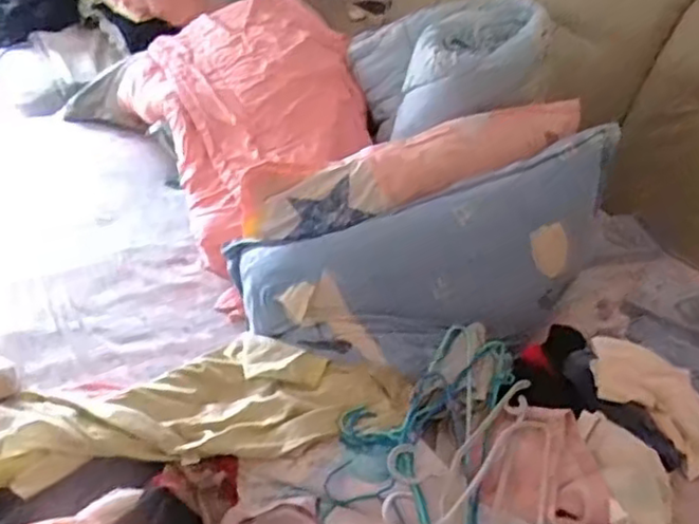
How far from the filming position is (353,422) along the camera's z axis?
1.106 metres

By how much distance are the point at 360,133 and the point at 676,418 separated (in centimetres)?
86.1

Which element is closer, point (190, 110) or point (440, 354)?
point (440, 354)

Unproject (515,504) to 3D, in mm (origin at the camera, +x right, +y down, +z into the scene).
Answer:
(238, 348, 1030)

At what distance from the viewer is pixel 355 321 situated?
1.186 m

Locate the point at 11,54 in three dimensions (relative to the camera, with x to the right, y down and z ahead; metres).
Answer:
(-1.132, -0.696, 2.438)

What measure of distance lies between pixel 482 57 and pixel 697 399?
0.729 m

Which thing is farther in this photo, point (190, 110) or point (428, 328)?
point (190, 110)

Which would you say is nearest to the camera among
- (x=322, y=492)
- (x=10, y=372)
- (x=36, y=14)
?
(x=322, y=492)

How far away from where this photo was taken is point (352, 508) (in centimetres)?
102.4

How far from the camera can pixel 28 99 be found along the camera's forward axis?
2263 mm

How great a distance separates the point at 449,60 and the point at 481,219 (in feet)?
1.034

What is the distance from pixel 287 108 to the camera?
5.102ft

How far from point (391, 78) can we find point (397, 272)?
1.958 ft

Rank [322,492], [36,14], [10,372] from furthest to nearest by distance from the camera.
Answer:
[36,14]
[10,372]
[322,492]

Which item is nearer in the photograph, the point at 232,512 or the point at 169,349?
the point at 232,512

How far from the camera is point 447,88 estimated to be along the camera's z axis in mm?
1368

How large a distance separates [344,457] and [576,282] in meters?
0.708

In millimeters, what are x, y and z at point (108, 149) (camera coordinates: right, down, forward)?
(-625, -292, 1885)

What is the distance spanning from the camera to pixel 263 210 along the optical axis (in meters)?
1.265

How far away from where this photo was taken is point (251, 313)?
1.247 m

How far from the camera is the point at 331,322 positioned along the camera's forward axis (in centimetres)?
118.7

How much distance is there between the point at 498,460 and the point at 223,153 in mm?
819
